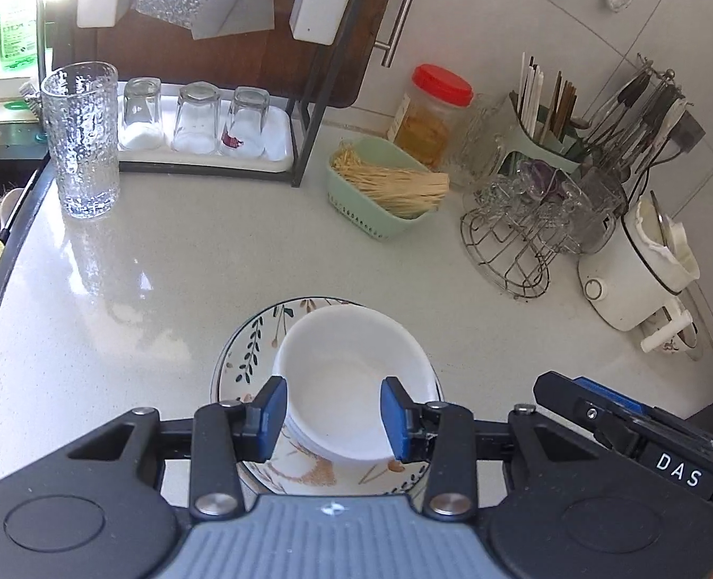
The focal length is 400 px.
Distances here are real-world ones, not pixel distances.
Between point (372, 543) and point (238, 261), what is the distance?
1.221 ft

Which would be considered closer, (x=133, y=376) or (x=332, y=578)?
(x=332, y=578)

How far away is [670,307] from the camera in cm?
50.9

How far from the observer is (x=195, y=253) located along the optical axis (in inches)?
15.07

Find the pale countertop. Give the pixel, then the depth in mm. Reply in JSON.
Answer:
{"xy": [149, 305], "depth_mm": 332}

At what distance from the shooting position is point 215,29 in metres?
0.318

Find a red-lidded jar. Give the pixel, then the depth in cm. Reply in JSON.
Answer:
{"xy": [433, 114], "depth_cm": 51.5}

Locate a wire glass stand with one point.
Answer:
(521, 236)

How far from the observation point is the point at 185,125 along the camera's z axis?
1.448 feet

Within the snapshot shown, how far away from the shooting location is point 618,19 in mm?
451

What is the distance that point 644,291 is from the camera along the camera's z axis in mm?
513

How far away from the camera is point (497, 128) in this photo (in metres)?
0.539

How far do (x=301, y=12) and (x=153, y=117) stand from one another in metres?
0.241

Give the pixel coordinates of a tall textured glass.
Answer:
[81, 141]

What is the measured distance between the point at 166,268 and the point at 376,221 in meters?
0.233

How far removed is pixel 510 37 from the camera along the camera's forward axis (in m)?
0.494

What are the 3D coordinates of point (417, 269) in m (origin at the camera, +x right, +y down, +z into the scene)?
(0.074, -0.025, 0.485)

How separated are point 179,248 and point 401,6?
409mm

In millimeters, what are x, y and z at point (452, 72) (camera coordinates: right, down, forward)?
(147, -324, 523)

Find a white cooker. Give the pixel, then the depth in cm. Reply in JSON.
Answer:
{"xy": [637, 273], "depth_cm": 50.7}

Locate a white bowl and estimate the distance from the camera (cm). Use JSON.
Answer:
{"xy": [340, 369], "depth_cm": 31.6}

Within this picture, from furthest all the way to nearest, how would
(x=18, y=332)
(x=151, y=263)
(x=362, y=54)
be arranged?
(x=362, y=54) > (x=151, y=263) > (x=18, y=332)

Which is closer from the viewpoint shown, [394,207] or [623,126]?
[394,207]
